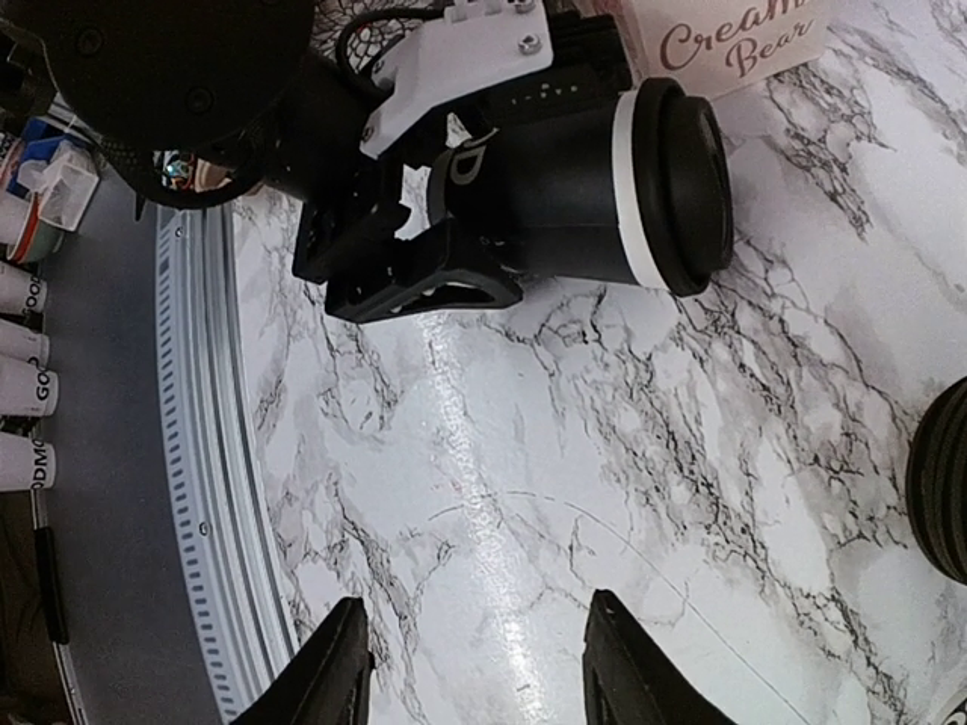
the move, not forward, that aims the claw at the takeout coffee cup located at (574,182)?
34 millimetres right, 68 millimetres up

In gripper-forward terms, how far away is the takeout coffee cup located at (574,182) from the tips?
around 113 millimetres

